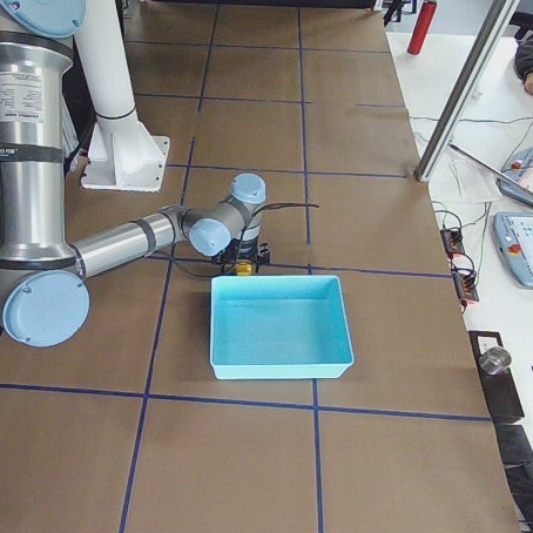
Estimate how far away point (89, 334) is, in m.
1.117
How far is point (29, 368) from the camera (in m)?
1.061
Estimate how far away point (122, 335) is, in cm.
111.5
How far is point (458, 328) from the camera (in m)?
1.127
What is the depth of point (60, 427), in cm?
98.3
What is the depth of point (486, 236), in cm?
144.2
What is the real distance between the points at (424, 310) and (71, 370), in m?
0.923
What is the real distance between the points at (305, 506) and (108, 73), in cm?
115.8
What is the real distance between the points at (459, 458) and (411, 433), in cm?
10.6
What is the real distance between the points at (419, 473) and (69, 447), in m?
0.760
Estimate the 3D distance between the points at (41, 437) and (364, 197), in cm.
113.7
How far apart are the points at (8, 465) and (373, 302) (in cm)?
96.2
